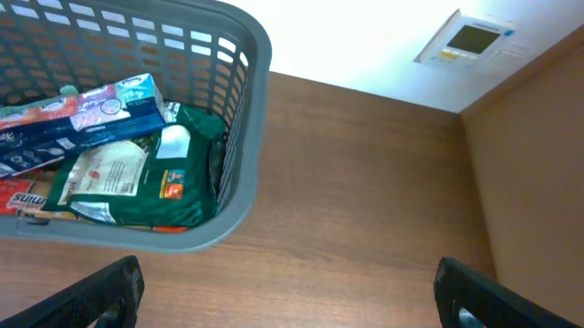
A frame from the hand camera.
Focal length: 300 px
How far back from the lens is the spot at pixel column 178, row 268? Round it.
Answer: Around 19 inches
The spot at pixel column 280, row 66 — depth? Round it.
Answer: Around 27 inches
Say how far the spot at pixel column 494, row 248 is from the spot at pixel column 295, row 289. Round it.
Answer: Around 18 inches
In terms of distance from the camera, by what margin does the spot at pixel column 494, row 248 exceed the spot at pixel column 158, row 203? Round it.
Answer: Around 10 inches
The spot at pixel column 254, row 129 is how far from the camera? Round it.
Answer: Around 12 inches
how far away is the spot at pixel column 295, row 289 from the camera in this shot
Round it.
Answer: Around 20 inches
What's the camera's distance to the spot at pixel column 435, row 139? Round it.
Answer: Around 29 inches
